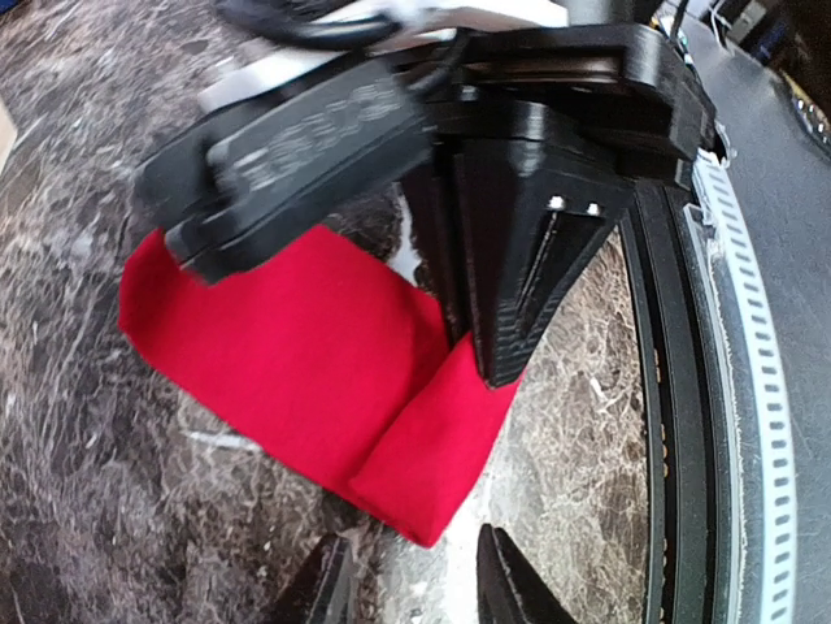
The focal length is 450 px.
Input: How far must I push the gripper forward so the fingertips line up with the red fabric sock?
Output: That'd be 7.0 cm.
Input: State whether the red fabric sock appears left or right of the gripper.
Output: From what I can see, left.
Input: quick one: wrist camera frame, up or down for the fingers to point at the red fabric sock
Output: Up.
